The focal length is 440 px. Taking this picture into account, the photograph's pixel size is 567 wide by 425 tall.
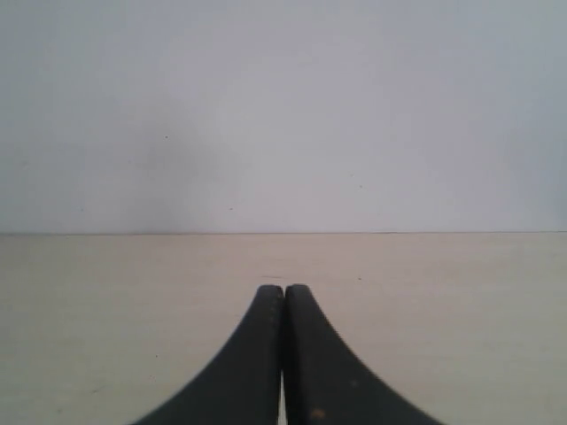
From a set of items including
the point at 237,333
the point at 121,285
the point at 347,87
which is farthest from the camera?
the point at 347,87

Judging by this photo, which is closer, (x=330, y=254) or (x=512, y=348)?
(x=512, y=348)

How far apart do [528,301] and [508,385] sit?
0.521 feet

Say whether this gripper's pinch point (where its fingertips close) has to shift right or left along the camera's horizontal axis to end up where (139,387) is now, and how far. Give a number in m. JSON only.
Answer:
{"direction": "left", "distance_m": 0.130}

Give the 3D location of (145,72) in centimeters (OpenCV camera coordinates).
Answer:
(-19.5, -17.6, 62.8)

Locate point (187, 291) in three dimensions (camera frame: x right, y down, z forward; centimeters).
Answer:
(-11.9, 12.1, 54.9)

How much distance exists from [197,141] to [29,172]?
276 mm

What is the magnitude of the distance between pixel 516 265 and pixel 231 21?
512 millimetres

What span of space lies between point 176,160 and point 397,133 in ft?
1.095

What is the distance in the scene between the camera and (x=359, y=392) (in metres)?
0.069

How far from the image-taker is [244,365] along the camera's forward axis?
0.078m

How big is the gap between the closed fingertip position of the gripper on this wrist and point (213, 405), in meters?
0.056

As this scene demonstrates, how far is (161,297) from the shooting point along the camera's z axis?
54.0 cm

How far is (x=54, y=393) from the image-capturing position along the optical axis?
0.399 meters

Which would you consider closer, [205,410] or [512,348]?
[205,410]

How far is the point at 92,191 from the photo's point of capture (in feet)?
2.290

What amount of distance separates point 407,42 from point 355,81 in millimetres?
83

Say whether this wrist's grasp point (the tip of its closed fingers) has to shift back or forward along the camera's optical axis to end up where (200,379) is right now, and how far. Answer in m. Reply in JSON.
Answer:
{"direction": "back", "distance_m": 0.047}

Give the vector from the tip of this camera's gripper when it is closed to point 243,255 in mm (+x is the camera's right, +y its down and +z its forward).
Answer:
(-57, 56, 517)

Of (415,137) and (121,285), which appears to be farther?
(415,137)

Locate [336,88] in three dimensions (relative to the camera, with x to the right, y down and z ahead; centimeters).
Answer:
(7.6, -15.0, 61.9)

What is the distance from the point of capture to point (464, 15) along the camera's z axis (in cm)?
57.6

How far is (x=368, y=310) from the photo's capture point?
510mm

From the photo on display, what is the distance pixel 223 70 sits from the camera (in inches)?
24.28

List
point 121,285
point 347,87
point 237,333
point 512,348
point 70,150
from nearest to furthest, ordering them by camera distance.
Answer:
point 237,333 → point 512,348 → point 121,285 → point 347,87 → point 70,150

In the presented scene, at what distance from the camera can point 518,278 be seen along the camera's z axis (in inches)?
22.62
